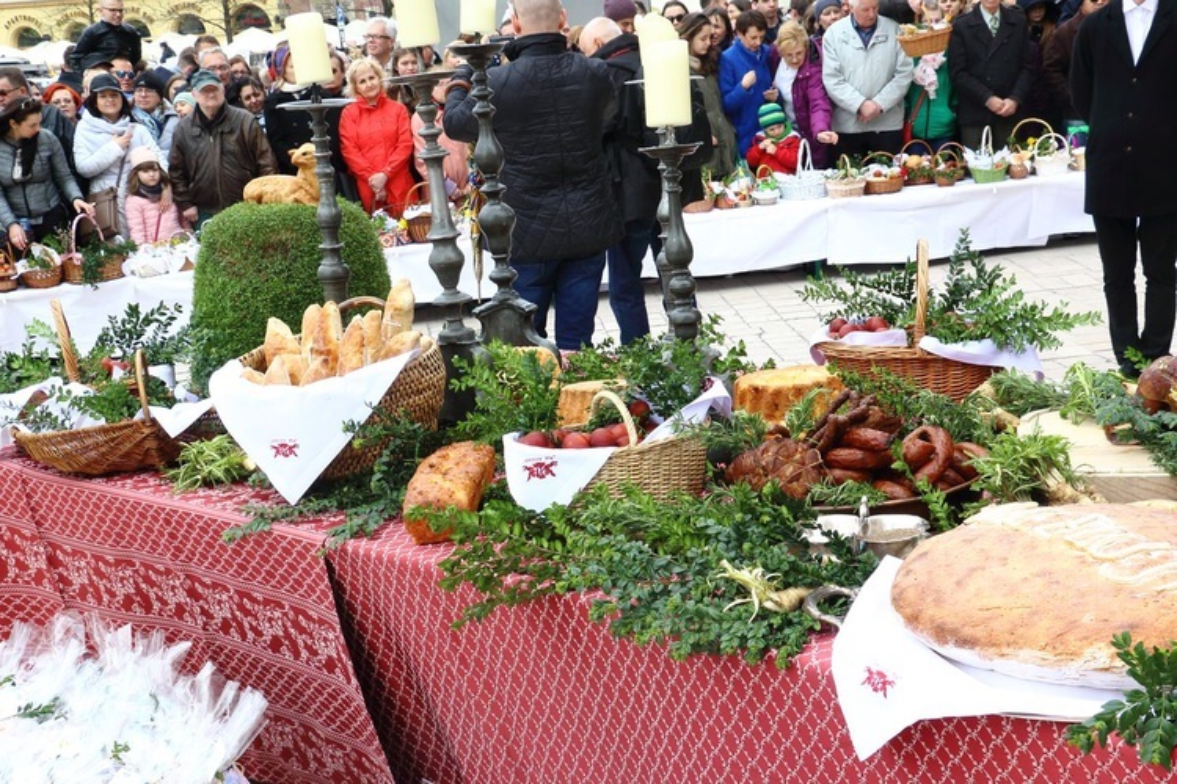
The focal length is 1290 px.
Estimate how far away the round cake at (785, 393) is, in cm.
281.8
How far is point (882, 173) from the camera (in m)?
7.953
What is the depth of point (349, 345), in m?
2.852
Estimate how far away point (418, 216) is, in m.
7.484
